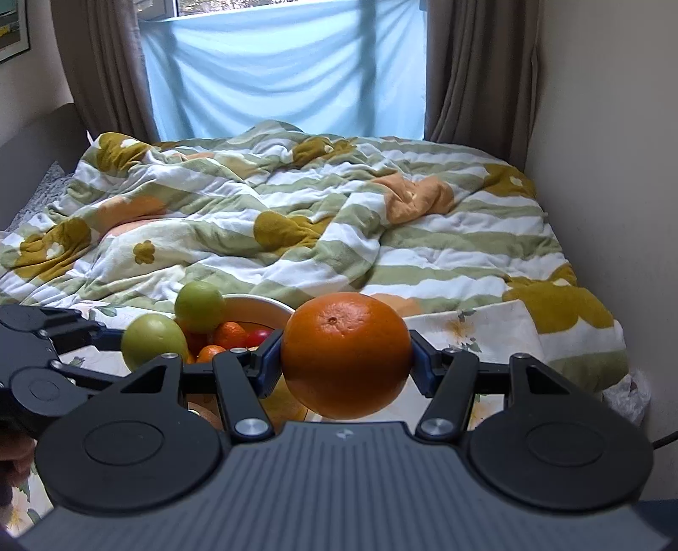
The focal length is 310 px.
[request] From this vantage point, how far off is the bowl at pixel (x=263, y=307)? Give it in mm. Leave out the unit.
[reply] 316
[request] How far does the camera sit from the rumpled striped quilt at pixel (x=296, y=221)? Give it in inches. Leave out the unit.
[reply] 28.2
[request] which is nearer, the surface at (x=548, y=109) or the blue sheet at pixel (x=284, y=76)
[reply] surface at (x=548, y=109)
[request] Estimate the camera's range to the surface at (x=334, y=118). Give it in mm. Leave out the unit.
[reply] 1319
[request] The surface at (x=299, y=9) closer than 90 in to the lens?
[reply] yes
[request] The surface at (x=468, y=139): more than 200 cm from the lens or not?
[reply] no
